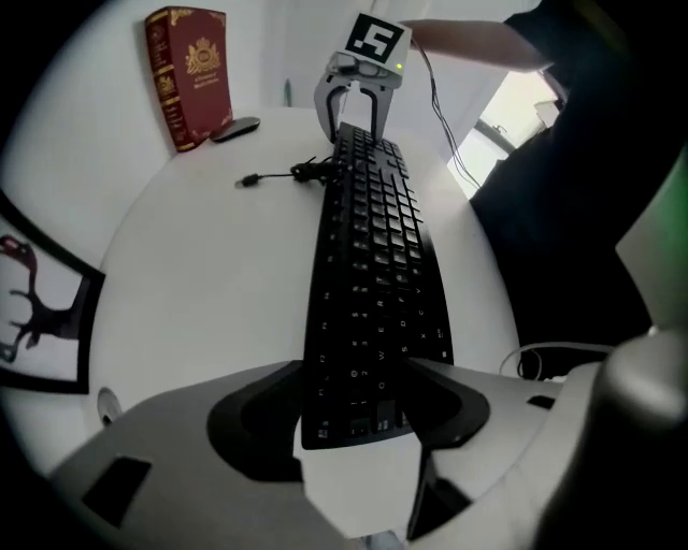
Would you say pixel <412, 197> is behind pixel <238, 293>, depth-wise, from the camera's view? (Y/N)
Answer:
Y
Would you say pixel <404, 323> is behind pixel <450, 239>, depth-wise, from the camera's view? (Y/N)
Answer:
N
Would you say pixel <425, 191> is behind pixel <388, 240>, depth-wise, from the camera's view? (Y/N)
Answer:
Y
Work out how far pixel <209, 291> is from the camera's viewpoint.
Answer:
About 116 mm from the camera.
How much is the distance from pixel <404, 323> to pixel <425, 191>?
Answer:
They're about 224 mm apart.
